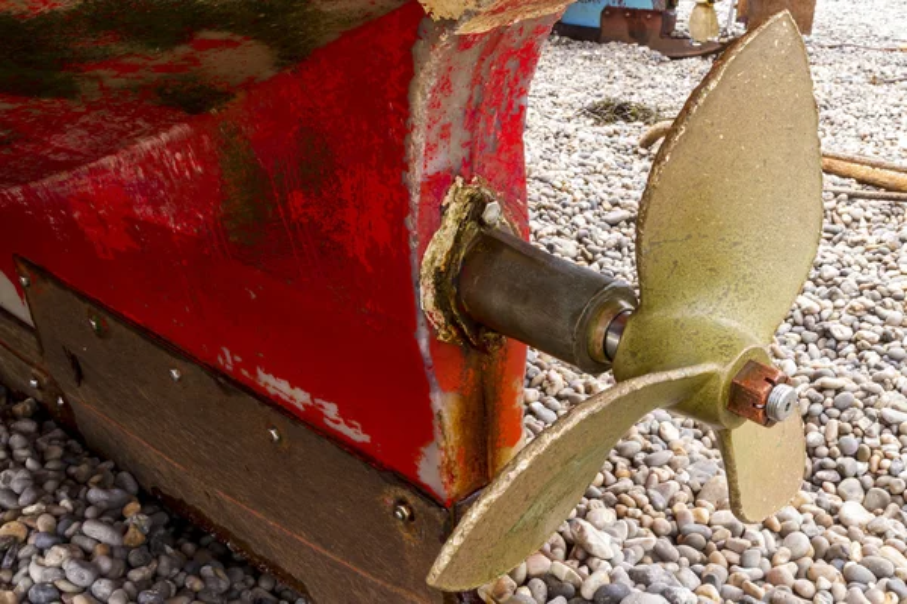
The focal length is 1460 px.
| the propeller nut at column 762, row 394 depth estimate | 83.2 cm |
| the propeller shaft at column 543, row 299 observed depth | 91.2 cm |
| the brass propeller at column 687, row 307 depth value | 88.6 cm |
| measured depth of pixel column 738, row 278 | 91.7 cm |
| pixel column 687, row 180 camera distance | 86.5 cm |
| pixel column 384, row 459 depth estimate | 101.8 cm |
